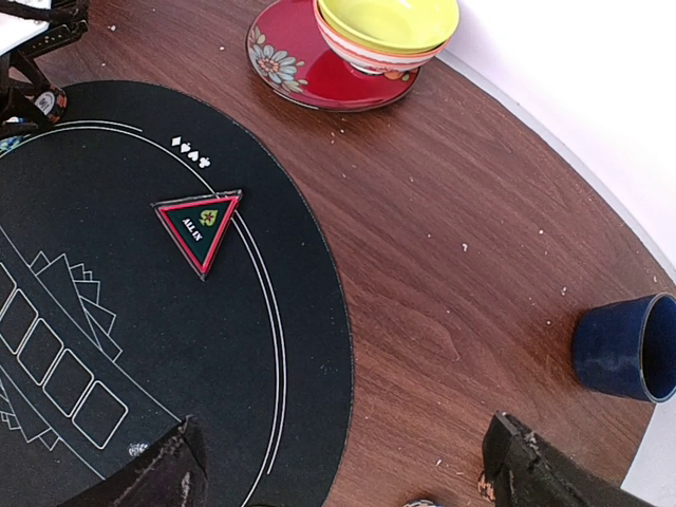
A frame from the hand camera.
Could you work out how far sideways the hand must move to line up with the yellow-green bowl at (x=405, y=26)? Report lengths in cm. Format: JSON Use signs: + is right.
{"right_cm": 5.0}
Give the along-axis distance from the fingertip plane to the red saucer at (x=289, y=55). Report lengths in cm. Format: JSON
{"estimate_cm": 26.7}
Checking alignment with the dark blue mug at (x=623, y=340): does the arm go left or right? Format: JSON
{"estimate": "right"}
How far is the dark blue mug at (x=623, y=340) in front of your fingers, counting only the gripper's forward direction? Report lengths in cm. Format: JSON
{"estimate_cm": 10.2}
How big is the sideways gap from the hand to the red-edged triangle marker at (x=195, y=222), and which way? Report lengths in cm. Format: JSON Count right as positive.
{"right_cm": -10.8}
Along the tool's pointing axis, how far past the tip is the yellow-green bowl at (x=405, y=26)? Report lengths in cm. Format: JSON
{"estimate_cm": 25.5}
